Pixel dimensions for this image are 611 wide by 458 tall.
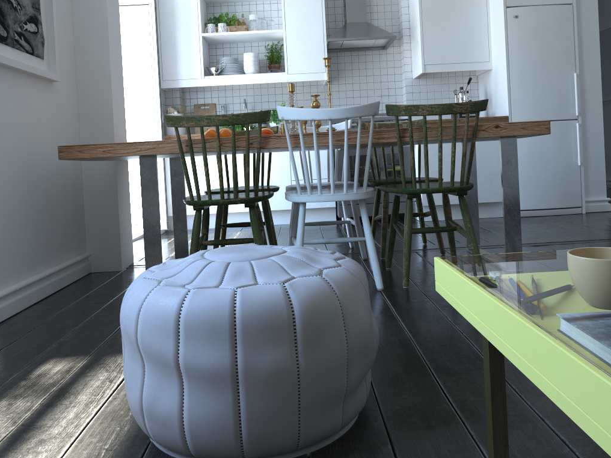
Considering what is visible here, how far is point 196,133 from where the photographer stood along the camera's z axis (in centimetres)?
524

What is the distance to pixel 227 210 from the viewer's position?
3364mm

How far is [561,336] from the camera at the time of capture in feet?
26.7

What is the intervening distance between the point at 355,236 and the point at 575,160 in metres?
2.12

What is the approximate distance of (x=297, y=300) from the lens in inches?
42.1

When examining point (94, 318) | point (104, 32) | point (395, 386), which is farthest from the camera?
point (104, 32)

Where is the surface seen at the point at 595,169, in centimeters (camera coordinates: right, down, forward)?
(254, -52, 461)

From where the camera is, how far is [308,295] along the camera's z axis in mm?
1085

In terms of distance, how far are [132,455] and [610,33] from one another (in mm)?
7411

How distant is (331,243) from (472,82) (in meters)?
3.32

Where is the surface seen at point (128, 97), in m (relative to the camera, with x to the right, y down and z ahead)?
(-4.53, -3.37, 13.27)

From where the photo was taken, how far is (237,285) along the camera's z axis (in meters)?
1.09

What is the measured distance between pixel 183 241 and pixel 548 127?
2.06m

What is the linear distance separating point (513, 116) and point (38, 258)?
12.4 ft

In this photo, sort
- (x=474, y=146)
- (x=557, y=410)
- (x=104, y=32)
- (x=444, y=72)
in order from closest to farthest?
(x=557, y=410)
(x=474, y=146)
(x=104, y=32)
(x=444, y=72)

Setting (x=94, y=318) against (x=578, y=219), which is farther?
(x=578, y=219)

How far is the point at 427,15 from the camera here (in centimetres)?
465

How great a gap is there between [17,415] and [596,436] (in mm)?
1354

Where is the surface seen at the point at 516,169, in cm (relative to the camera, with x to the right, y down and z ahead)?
(102, -29, 253)

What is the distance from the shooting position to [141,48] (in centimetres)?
1329

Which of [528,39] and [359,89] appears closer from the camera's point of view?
[528,39]

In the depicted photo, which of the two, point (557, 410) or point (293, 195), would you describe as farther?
point (293, 195)

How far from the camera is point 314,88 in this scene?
17.2ft
